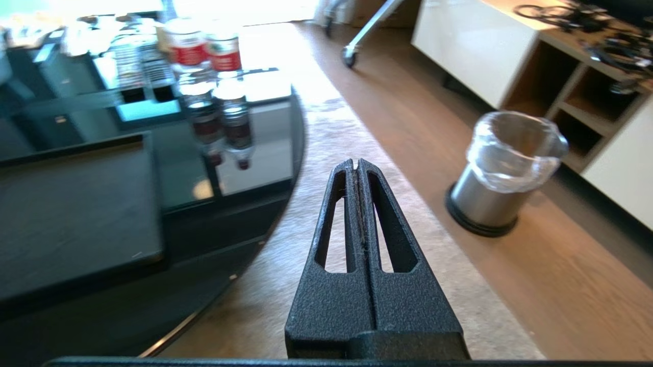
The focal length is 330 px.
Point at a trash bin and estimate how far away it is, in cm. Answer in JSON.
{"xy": [505, 168], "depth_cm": 81.8}
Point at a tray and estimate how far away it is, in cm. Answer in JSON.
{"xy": [71, 214], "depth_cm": 44.2}
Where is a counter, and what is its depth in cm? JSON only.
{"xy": [245, 204], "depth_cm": 47.2}
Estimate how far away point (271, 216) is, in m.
0.459
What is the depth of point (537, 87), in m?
1.252
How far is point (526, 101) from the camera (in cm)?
128.8
